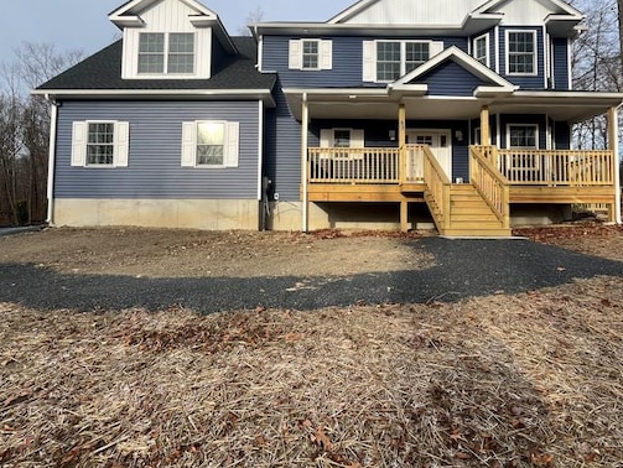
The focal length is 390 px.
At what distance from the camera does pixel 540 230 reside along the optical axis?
10.2m

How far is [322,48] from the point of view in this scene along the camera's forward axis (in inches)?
523

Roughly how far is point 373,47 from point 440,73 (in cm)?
345

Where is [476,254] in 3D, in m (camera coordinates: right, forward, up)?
(2.81, 6.53, -0.34)

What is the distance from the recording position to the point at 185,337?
3856 millimetres

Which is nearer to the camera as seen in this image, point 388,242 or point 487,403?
point 487,403

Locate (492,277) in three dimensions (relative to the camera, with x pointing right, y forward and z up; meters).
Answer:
(2.44, 5.16, -0.59)

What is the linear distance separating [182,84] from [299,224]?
5.82 meters

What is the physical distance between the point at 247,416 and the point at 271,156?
36.5 ft

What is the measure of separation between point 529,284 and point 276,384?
3.63 metres

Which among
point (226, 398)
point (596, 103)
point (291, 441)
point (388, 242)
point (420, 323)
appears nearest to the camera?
point (291, 441)

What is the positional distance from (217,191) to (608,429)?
11.5m

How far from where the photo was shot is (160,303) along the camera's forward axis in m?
4.86

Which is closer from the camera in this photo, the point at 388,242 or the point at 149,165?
the point at 388,242

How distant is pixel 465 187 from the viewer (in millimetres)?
9805

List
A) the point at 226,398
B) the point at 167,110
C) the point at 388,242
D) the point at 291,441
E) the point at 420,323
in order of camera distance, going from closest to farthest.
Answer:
the point at 291,441, the point at 226,398, the point at 420,323, the point at 388,242, the point at 167,110

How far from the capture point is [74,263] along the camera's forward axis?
7821 millimetres

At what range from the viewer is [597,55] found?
19.4 m

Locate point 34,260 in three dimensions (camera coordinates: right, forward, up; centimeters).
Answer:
(-538, 810, -49)

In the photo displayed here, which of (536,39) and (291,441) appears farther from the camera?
(536,39)

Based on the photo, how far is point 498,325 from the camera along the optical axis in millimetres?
3695

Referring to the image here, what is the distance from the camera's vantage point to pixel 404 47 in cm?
1305

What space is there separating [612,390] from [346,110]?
35.0ft
